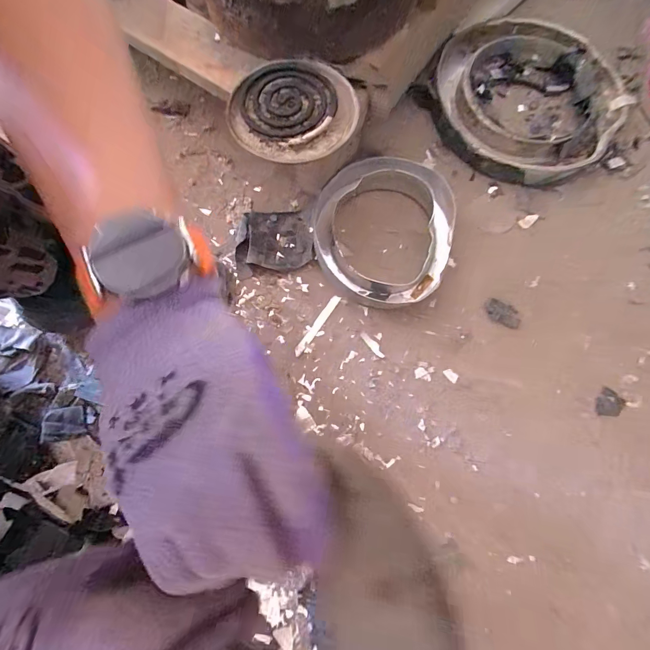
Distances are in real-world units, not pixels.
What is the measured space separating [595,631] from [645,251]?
49.0cm

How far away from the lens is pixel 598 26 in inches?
26.89

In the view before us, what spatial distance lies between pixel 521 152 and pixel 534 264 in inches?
7.03

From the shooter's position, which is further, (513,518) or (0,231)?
(513,518)

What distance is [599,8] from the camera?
651 mm

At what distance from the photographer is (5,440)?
41.7 cm

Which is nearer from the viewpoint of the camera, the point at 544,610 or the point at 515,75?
the point at 544,610

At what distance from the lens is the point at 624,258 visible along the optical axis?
1.674 ft

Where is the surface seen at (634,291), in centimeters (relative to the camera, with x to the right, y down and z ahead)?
(43.3, -4.6, 49.8)

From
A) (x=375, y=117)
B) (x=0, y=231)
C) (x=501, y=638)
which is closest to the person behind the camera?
(x=0, y=231)

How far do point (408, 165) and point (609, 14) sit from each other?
0.564 meters

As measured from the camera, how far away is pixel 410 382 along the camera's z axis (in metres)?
0.466

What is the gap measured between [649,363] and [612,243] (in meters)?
0.175

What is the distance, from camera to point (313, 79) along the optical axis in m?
0.419

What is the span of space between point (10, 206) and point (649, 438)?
0.740 metres

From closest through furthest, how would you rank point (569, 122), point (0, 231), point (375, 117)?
point (0, 231) < point (375, 117) < point (569, 122)

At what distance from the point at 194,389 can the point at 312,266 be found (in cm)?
38.5

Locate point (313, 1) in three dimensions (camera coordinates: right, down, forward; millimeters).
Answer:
(-12, -339, 374)

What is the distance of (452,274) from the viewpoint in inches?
19.96

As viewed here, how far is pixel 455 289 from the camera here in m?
0.503

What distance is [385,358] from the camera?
47.3cm

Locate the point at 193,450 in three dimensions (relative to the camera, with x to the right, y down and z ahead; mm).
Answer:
(-46, 44, 124)

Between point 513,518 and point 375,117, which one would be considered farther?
point 375,117
